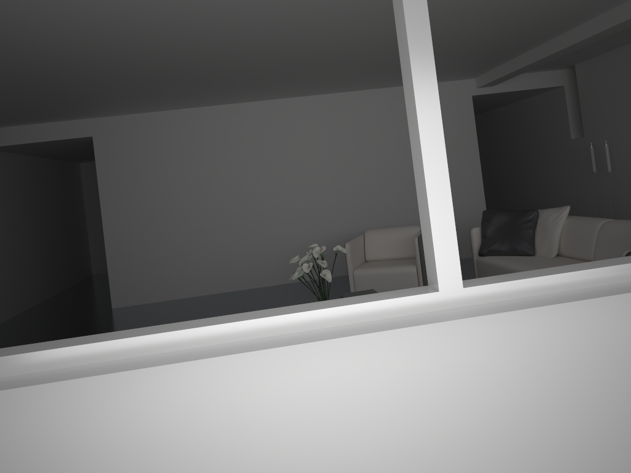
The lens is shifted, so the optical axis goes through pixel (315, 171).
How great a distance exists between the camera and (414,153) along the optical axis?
1810mm

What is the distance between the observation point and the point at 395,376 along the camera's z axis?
202 centimetres

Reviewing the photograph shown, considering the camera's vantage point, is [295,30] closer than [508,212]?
Yes

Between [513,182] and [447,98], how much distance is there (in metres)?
2.96

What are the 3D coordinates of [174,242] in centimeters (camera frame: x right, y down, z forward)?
(-186, 95, 718)

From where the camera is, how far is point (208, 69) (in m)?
5.13

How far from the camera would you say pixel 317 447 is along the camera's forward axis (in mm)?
1978

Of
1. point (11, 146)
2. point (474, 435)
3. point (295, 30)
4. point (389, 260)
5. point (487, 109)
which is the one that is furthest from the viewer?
point (487, 109)

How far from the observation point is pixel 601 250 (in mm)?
4440

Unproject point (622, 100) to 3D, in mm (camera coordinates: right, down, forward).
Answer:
(3776, -879, 6684)

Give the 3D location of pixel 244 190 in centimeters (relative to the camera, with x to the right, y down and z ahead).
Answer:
(-96, 26, 730)

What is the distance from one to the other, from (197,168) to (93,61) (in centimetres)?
299

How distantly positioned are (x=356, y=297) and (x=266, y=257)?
18.4 feet

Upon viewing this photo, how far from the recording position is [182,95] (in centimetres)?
627

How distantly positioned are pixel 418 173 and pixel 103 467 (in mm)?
1494

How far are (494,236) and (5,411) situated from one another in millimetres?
4521

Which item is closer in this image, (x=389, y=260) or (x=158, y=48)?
(x=158, y=48)

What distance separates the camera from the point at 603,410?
2.10 meters

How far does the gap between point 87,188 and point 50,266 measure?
8.04ft

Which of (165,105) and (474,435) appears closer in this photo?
(474,435)

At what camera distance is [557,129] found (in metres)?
8.15

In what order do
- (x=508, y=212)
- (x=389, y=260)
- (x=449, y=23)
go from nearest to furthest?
(x=449, y=23)
(x=508, y=212)
(x=389, y=260)

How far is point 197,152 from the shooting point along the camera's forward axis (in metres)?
7.25
